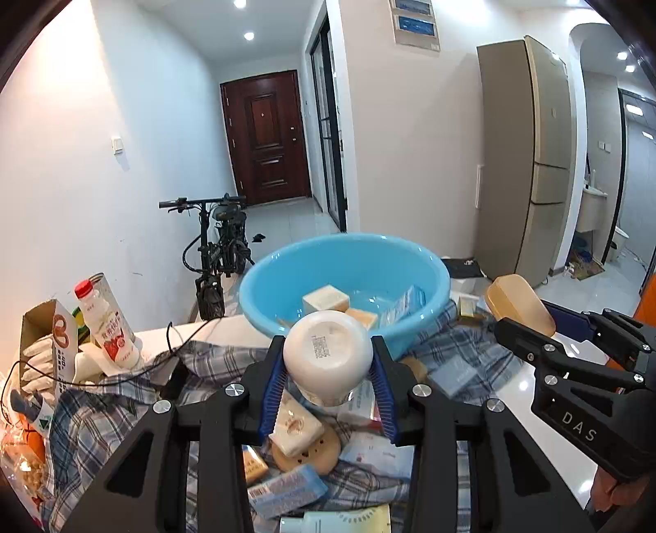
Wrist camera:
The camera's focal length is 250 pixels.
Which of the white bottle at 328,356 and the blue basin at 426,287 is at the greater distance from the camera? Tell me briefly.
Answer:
The blue basin is further away.
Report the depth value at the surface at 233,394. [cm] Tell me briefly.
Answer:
7.4 centimetres, roughly.
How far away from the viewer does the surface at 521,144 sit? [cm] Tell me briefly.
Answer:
Maybe 97.9 centimetres.
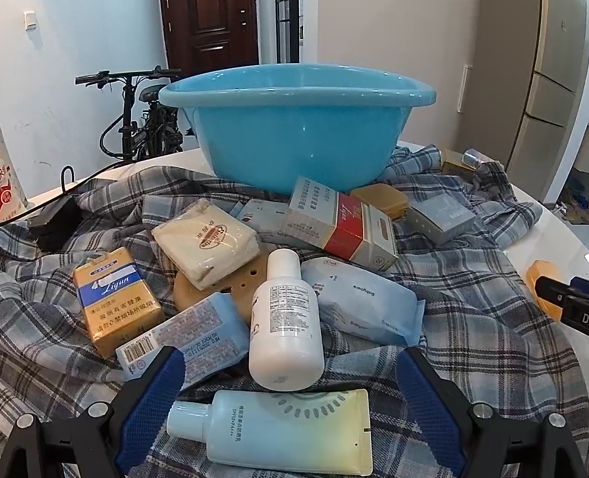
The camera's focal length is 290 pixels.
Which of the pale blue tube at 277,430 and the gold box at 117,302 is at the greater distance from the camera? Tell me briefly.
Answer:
The gold box is further away.
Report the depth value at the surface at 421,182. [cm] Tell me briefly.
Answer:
31.1 centimetres, roughly.
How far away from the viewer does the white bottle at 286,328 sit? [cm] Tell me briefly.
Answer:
Maybe 13.7 centimetres.
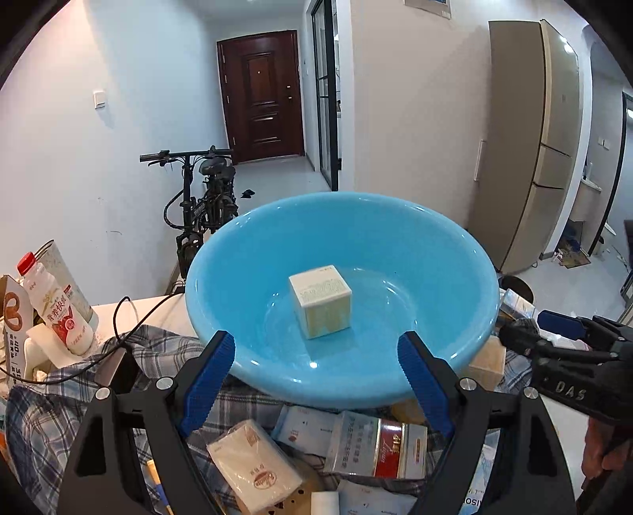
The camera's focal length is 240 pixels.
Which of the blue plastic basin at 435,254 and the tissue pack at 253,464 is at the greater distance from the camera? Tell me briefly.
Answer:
The blue plastic basin is further away.
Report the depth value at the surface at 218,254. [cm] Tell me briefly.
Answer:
24.4 centimetres, roughly.
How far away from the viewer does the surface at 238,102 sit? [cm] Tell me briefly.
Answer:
Maybe 293.4 centimetres.
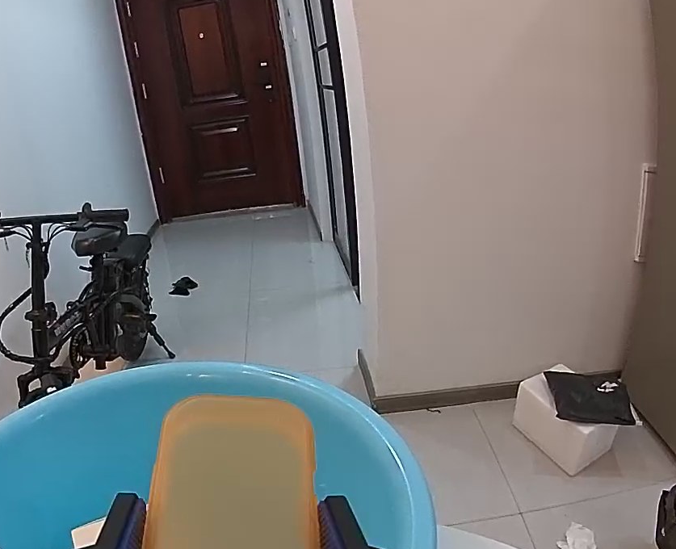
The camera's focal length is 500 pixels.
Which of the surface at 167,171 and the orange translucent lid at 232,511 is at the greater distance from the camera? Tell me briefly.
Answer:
The surface at 167,171 is further away.
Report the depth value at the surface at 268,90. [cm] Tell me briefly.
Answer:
367.2 centimetres, roughly.
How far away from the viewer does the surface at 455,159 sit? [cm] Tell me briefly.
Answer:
Maybe 130.2 centimetres.
